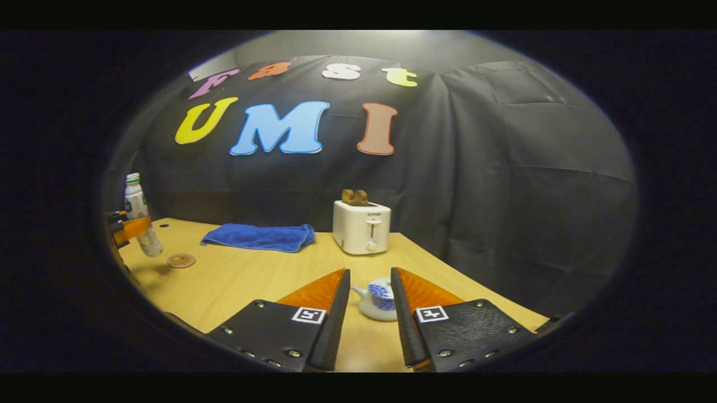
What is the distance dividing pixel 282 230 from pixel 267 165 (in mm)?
292

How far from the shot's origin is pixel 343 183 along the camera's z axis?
0.61 meters

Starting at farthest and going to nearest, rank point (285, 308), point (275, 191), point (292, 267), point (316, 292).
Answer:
1. point (275, 191)
2. point (292, 267)
3. point (316, 292)
4. point (285, 308)

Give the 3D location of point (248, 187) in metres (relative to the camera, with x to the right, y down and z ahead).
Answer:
(-0.405, -0.116, 0.516)

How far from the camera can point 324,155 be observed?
1.853ft

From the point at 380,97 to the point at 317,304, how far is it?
0.80m

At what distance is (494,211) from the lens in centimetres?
50.1

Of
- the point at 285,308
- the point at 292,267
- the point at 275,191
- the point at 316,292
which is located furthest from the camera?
the point at 275,191

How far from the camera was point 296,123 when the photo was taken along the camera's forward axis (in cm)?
50.6

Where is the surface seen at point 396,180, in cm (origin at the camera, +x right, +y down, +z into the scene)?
(15.2, -15.7, 65.7)

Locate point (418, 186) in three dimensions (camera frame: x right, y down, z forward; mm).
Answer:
(251, -135, 672)

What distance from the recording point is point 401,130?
1.999 feet

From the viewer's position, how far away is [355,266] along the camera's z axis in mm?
343

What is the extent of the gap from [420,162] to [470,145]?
10.49 inches

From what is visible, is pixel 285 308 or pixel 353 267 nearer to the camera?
pixel 285 308

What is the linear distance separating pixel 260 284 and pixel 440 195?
70.9 centimetres

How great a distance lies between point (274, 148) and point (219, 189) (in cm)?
29.2

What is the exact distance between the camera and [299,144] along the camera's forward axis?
53.1 centimetres

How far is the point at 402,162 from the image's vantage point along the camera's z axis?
645mm

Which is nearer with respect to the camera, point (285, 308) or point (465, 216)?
point (285, 308)

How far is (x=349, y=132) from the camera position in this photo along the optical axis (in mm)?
565

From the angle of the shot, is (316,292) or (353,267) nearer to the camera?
(316,292)

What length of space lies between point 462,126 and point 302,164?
0.74 metres
